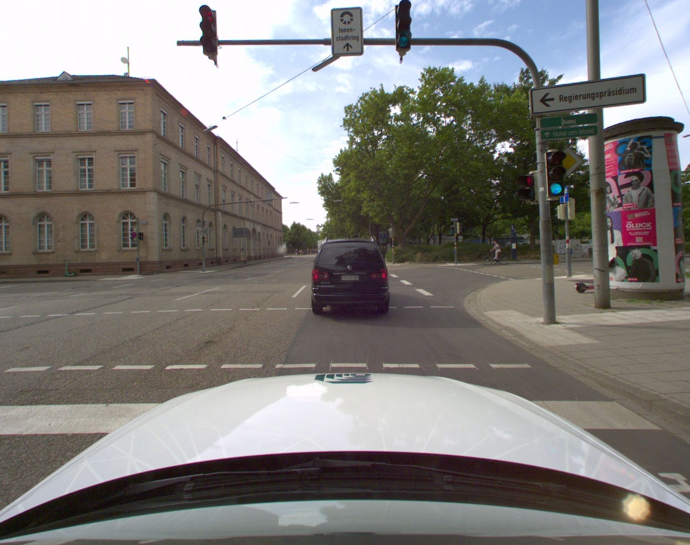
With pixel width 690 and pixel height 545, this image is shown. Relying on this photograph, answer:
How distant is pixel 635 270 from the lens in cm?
799

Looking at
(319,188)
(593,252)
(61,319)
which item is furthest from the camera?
(319,188)

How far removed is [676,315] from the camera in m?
6.43

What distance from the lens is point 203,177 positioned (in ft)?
107

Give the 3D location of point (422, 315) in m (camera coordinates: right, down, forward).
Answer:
(1.65, 0.90, 7.50)

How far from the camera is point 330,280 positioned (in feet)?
22.8

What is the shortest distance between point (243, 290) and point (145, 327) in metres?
5.67

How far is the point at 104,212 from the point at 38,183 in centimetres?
567

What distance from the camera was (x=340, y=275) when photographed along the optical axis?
23.0ft

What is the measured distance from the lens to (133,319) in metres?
7.61

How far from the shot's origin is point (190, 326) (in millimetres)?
6745

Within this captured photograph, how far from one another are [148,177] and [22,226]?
31.4 ft

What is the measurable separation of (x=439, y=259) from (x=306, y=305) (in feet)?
70.4

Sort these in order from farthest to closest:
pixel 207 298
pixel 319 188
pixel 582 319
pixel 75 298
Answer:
pixel 319 188 → pixel 75 298 → pixel 207 298 → pixel 582 319

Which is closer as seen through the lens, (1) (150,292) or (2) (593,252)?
(2) (593,252)

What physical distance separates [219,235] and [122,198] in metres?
12.9

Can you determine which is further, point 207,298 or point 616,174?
point 207,298

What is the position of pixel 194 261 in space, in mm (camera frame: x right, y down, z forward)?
(-13527, -1058, 30329)

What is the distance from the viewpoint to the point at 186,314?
8.02m

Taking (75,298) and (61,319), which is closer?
(61,319)

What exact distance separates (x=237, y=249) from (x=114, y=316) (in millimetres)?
35591

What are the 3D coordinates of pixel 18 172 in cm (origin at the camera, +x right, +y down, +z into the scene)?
(-2317, -700, 2325)

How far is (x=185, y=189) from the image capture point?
28783 millimetres
